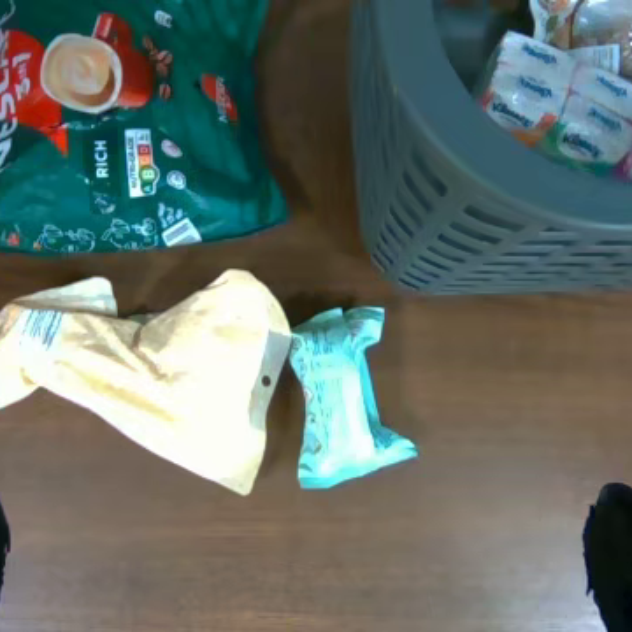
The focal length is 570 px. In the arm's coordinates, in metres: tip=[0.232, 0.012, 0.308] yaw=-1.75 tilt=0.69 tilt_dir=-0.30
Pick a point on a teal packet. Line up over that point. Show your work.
Teal packet: at (351, 446)
Spot straight below the gripper: (270, 465)
Offset right in the picture ~ 0.051 m
Offset up in the picture ~ 0.013 m
Picture right, in the arm's axes = (cos(yaw), sin(yaw)) = (cos(-1.75), sin(-1.75)) = (-0.178, -0.984)
Picture up, in the arm's axes = (-sin(yaw), cos(yaw)) = (0.984, -0.178)
Move = offset right * picture right + offset up * picture up = 0.051 * (-0.178, -0.984) + 0.013 * (0.984, -0.178) = (0.004, -0.052) m
Target = tip + move = (0.232, 0.012) + (0.004, -0.052) = (0.236, -0.040) m
Length of the move = sqrt(0.004**2 + (-0.052)**2) = 0.052 m
Lined up to begin with (within 0.02 m)? 0.052 >= 0.02, so no
